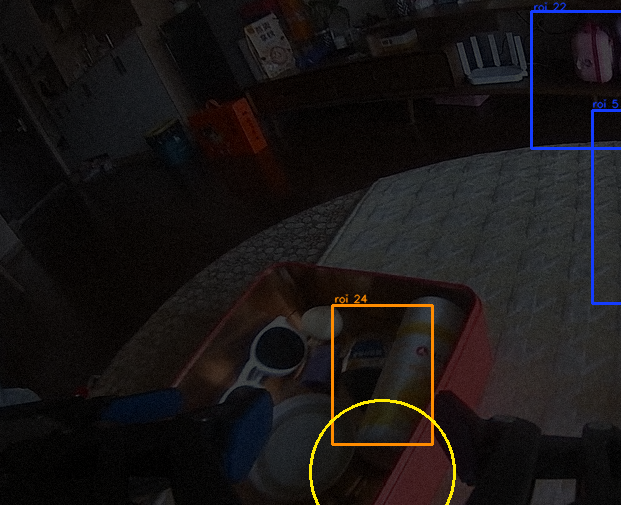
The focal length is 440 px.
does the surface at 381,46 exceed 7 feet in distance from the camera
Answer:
nope
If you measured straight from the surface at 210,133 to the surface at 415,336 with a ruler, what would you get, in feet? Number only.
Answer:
8.0
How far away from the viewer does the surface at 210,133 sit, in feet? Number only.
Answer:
8.1
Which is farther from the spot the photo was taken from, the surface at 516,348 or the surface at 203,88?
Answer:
surface at 203,88
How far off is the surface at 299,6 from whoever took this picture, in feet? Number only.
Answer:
6.7
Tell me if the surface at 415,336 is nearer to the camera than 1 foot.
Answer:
yep
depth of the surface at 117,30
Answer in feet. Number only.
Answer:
9.4
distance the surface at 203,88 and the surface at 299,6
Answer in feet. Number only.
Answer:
2.6
